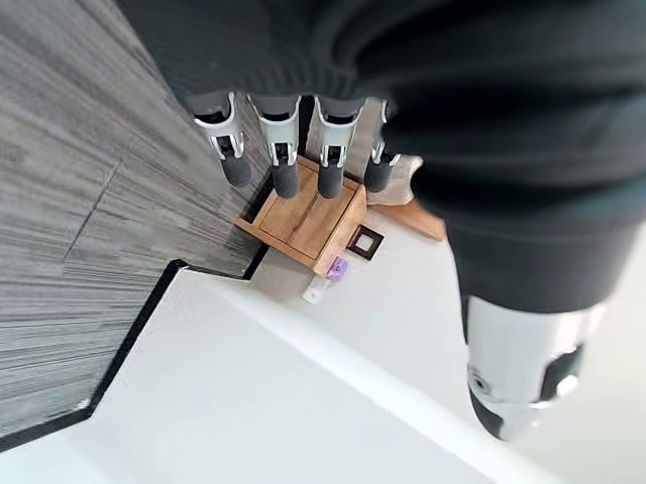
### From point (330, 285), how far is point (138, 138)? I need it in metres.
Point (330, 285) and point (138, 138) are 0.904 m apart.

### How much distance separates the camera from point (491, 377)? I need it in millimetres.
From the viewpoint of this photo, point (491, 377) is 75 mm away.

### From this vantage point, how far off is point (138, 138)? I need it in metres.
In this image, the depth of point (138, 138) is roughly 0.654 m.

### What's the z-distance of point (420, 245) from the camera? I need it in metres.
From the lens, point (420, 245) is about 1.325 m away.

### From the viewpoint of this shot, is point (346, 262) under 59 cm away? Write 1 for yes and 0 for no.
0

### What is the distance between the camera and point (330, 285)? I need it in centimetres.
Looking through the camera, point (330, 285) is about 137.5 cm away.

